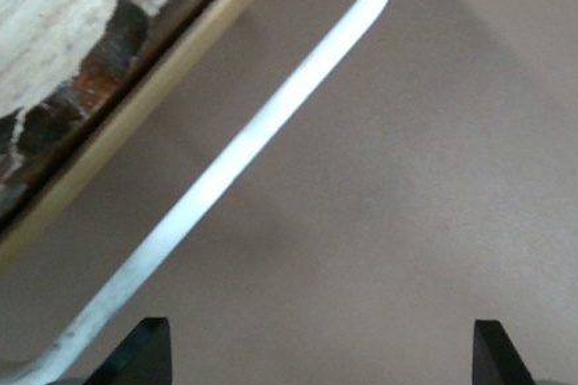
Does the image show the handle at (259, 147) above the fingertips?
Yes.
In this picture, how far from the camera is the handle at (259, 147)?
13.8 cm.
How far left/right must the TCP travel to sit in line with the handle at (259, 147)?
Left by 1.5 cm.
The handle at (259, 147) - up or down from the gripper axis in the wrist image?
Up.
